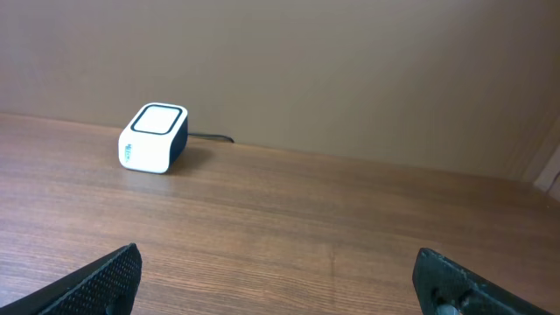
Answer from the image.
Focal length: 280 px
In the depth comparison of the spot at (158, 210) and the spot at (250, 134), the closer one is the spot at (158, 210).
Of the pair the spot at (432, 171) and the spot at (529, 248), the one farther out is the spot at (432, 171).
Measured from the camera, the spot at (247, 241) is 36.2 cm away.
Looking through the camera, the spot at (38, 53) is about 59.1 cm away.
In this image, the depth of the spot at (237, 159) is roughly 56.6 cm.
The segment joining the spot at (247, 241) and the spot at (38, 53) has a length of 61.2 cm.
